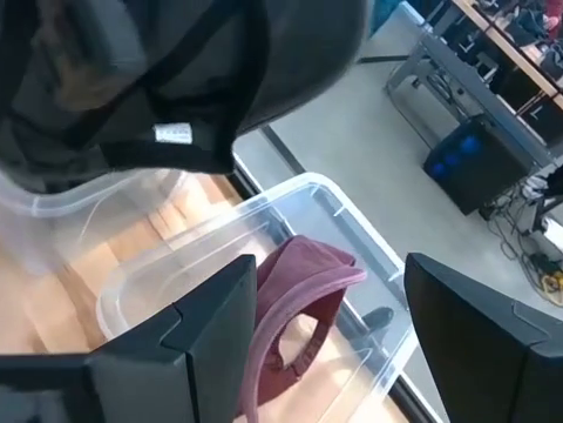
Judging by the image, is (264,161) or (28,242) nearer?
(28,242)

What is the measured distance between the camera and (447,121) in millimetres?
2980

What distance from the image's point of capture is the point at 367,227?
1.284 feet

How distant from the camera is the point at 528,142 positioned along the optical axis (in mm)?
2101

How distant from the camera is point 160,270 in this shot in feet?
0.908

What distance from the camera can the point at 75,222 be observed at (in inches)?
12.14

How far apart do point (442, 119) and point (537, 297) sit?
1.492 meters

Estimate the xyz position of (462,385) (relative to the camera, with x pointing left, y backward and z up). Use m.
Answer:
(-0.037, -0.075, -0.036)

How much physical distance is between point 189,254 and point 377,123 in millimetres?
2425

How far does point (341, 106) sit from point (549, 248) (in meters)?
1.733

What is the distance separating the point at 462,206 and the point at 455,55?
96.4 centimetres

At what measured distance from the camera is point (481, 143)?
2227mm

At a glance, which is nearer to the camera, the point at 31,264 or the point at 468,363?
the point at 468,363

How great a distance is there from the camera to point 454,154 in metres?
2.358

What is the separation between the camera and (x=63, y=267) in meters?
0.380

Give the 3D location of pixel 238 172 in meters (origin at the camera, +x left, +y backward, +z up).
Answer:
(0.059, -0.543, 0.056)

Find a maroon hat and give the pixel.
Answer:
(305,295)

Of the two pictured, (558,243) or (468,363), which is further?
(558,243)
